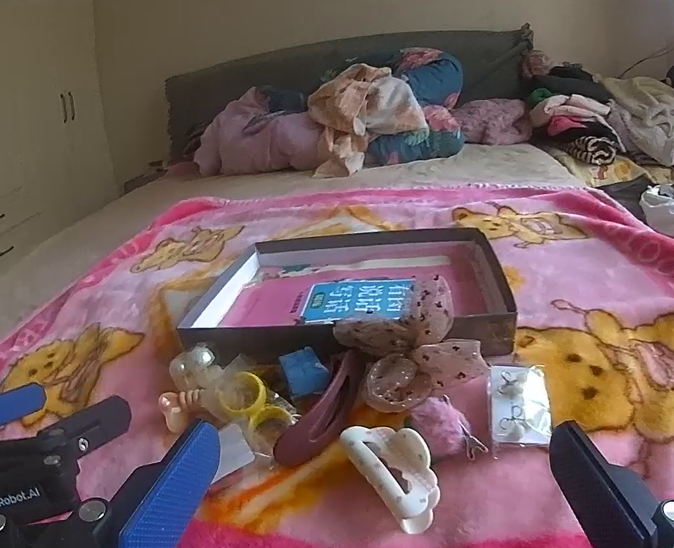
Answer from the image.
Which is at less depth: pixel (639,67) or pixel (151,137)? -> pixel (639,67)
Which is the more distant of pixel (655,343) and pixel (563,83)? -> pixel (563,83)
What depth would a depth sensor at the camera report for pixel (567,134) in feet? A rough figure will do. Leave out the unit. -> 5
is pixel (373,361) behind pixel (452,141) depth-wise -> No
